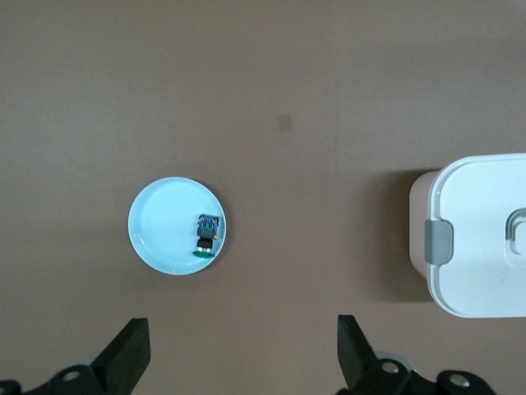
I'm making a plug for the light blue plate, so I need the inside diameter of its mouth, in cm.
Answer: Approximately 17 centimeters
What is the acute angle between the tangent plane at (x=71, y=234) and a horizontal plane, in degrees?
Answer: Approximately 0 degrees
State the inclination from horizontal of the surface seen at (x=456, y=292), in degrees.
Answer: Approximately 4 degrees
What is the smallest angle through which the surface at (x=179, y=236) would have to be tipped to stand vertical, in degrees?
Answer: Approximately 89 degrees
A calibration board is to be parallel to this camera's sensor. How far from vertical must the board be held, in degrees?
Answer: Approximately 85 degrees
